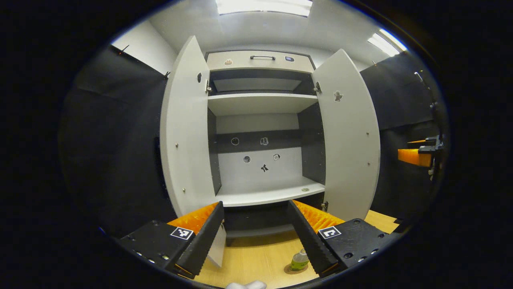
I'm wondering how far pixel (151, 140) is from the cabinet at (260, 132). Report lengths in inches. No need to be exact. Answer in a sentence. The direct distance between the cabinet at (260, 132) and pixel (151, 140) works out to 31 in.
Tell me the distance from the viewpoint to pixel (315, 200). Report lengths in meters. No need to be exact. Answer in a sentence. Looking through the camera, pixel (315, 200) is about 0.55 m away.
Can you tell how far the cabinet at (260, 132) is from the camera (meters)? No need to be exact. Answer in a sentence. In this image, the depth of the cabinet at (260, 132) is roughly 0.69 m.
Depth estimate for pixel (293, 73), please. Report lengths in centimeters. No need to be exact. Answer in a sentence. From the viewpoint of this photo, pixel (293, 73) is 47 cm away.
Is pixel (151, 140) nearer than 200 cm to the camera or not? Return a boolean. True
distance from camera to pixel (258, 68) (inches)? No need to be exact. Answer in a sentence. Pixel (258, 68) is at a depth of 17 in.
